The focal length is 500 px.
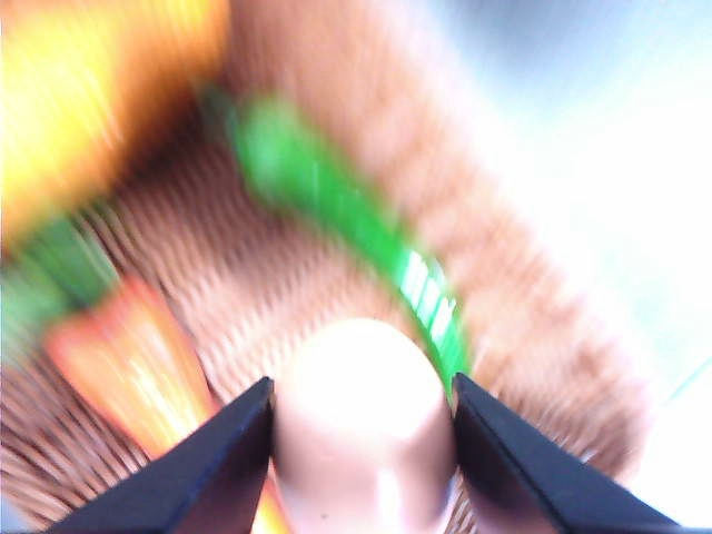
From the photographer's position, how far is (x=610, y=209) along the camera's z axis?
26.8 cm

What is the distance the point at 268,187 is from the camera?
0.689 feet

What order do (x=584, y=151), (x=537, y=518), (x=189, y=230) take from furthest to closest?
(x=584, y=151)
(x=189, y=230)
(x=537, y=518)

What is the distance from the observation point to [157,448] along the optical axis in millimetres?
196

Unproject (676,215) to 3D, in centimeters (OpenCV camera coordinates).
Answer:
(16.6, -2.8, 27.5)

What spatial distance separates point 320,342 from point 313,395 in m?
0.013

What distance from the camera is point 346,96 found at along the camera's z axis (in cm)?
21.9

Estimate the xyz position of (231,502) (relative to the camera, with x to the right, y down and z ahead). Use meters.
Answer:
(-0.025, 0.042, 0.090)

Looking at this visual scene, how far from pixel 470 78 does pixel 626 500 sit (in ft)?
0.725

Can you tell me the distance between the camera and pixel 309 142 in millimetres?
215

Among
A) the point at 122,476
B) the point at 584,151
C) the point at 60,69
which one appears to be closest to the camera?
the point at 60,69

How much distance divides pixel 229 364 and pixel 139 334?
4.7 cm

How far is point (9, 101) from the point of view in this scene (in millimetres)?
165

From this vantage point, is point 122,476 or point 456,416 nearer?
point 456,416

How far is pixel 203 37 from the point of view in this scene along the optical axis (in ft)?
0.625

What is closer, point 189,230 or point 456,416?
point 456,416

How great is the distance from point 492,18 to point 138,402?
0.238 metres

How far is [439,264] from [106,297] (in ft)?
0.444

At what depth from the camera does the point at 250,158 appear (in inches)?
8.21

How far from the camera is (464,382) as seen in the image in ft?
0.398

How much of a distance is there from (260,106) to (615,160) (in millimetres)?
184

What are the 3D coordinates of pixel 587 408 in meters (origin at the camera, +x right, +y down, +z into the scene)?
(0.093, 0.061, 0.216)

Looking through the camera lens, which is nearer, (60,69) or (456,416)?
(456,416)
